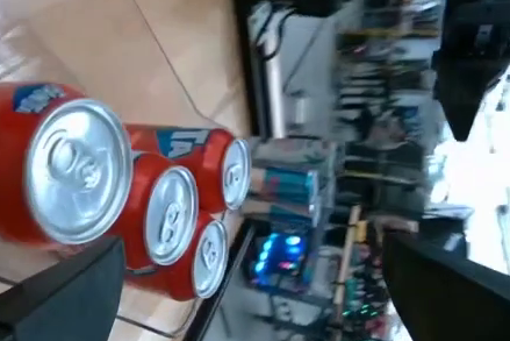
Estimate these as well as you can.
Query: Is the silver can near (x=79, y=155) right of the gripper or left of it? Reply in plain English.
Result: In this image, the silver can near (x=79, y=155) sits on the gripper's left.
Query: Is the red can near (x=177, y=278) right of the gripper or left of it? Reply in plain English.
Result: In this image, the red can near (x=177, y=278) sits on the gripper's left.
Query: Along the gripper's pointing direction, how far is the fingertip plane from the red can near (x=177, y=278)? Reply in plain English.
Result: The remaining forward travel before the fingers are even with the red can near (x=177, y=278) is 11.9 centimetres.
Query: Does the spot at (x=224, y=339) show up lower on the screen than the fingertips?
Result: Yes.
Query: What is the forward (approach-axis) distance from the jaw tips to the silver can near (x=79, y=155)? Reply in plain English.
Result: Along the gripper's pointing direction, the silver can near (x=79, y=155) lies ahead of the fingertips by 4.6 centimetres.
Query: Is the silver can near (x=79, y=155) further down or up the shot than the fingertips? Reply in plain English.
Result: The silver can near (x=79, y=155) is further up in the shot.
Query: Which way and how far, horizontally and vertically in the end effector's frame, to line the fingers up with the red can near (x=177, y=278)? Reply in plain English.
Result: The in-plane displacement from the gripper axis to the red can near (x=177, y=278) amounts to 3.5 centimetres to the left and 8.7 centimetres down.
